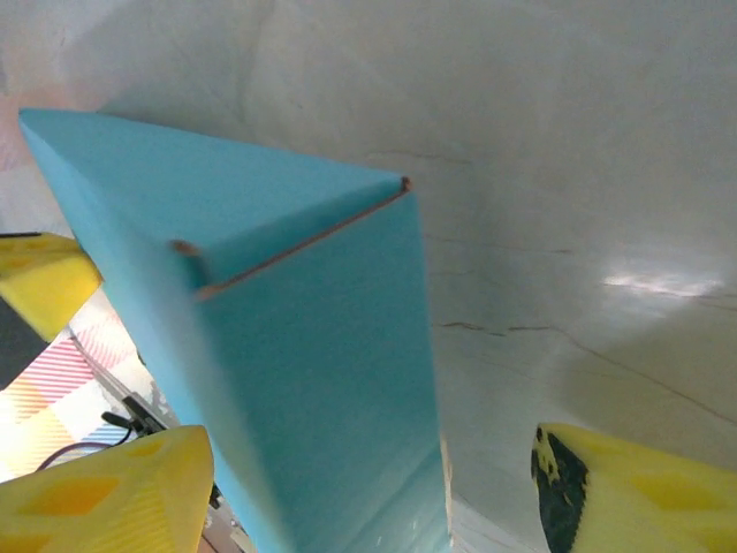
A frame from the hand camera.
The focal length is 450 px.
**Question:** Is the turquoise-blue card paper box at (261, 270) to your left, gripper-wise? Reply YES or NO.
**Answer:** YES.

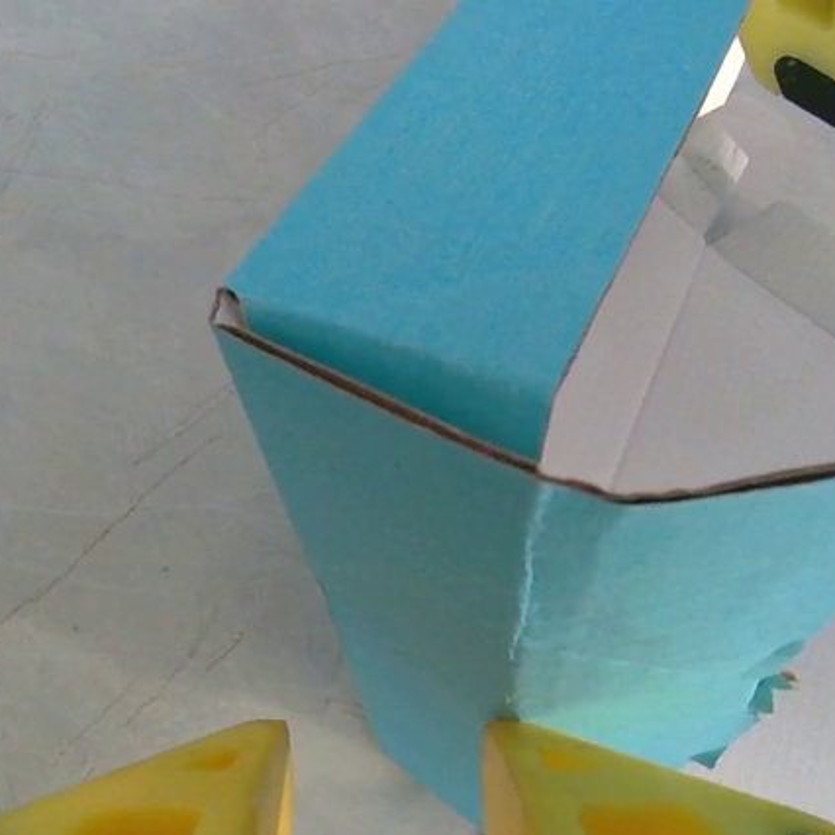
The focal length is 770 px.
**Question:** Is the paper box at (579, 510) to your left, gripper-wise? Reply YES or NO.
**Answer:** NO.

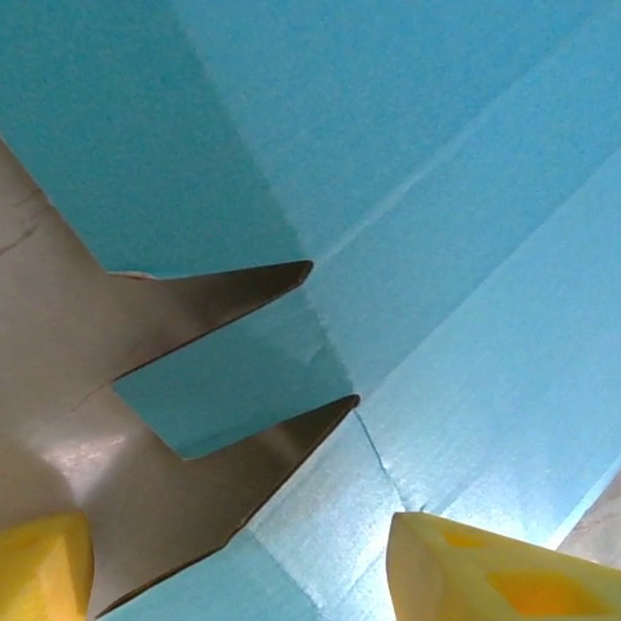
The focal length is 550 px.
**Question:** Is the paper box at (474, 163) to your left, gripper-wise? Reply YES or NO.
**Answer:** NO.

